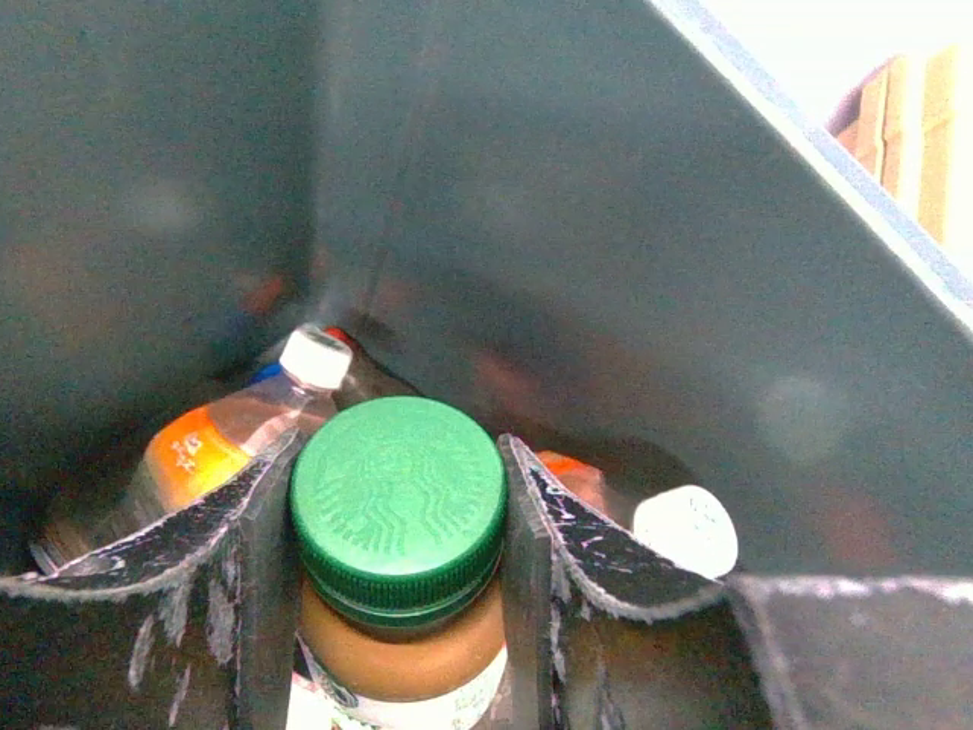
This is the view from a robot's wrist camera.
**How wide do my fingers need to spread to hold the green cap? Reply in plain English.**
Something like 3.6 cm.

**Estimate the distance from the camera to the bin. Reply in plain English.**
The depth is 20.4 cm.

